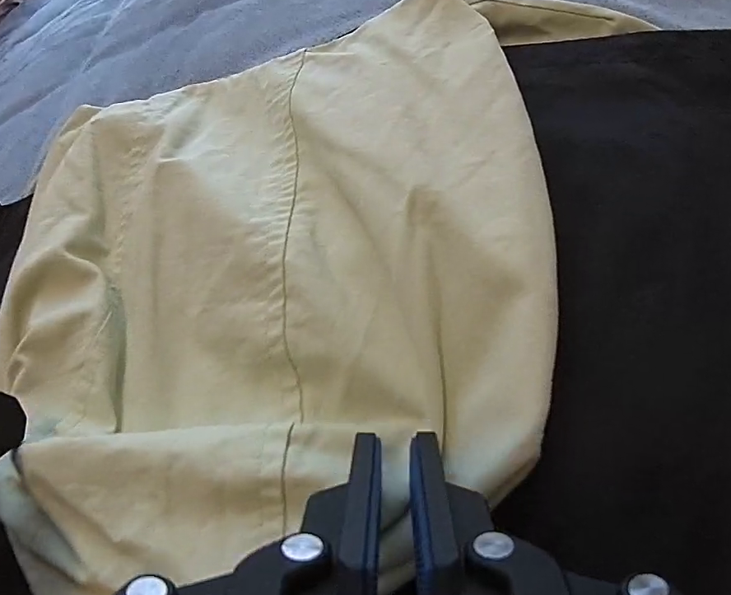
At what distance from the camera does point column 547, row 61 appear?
That's 192 mm.
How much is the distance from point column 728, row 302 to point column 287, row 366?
About 133 mm, straight-line.
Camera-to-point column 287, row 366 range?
Roughly 151 mm.
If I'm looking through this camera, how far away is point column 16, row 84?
Point column 16, row 84 sits about 498 mm away.
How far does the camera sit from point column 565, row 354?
That's 129 mm.
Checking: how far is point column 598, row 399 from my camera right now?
Close to 120 mm.
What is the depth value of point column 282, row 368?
Close to 151 mm.
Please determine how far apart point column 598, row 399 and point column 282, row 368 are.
Approximately 92 mm.
